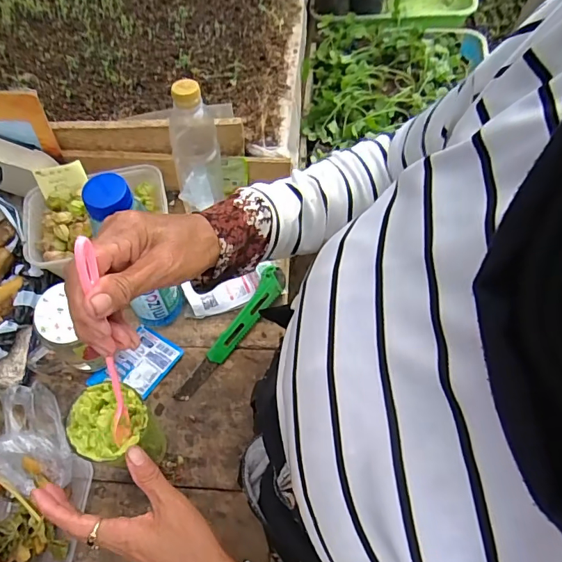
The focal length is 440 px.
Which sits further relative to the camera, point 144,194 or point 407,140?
point 144,194

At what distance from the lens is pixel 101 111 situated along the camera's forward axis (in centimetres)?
63.8

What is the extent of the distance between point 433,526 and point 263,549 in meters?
0.28

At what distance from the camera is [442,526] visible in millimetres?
187

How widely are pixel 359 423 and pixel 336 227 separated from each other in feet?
0.69

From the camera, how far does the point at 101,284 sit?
0.26 meters

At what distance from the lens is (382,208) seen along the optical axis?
28.8 centimetres

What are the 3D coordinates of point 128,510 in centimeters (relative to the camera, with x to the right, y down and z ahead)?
(-16.1, 24.3, 42.5)

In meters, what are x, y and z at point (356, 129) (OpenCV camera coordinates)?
(0.108, -0.222, 0.712)

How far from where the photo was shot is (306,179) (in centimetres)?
38.3

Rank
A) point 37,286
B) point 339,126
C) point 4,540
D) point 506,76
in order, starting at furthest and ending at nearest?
point 339,126 > point 37,286 > point 4,540 > point 506,76

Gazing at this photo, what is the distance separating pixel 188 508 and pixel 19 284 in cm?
34.7

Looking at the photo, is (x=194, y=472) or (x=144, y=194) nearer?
(x=194, y=472)

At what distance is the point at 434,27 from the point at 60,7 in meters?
0.66

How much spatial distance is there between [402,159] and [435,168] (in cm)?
13.0

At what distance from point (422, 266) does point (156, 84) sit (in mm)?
584

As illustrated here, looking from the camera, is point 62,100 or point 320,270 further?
point 62,100

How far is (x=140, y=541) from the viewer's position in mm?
305

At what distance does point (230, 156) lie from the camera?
608mm

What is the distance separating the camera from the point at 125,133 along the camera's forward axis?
0.58 metres

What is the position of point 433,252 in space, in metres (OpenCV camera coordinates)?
(0.075, -0.013, 0.234)

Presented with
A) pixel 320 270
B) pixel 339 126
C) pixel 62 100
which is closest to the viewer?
pixel 320 270

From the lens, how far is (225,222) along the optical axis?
12.84 inches
